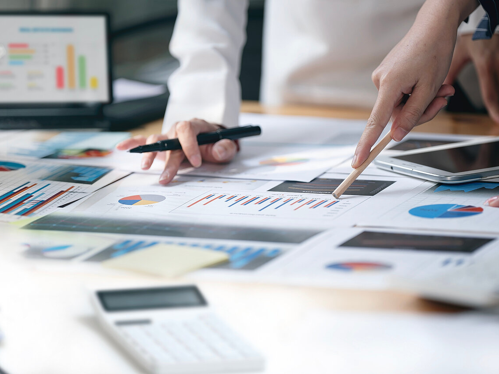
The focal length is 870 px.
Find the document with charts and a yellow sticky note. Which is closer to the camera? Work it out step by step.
Document with charts: at (189, 225), depth ≈ 73.3 cm
Yellow sticky note: at (166, 259), depth ≈ 65.4 cm
Comparison: 65.4 < 73.3
Answer: yellow sticky note
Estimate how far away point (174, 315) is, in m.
0.573
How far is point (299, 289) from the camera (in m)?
0.614
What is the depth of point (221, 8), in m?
1.126
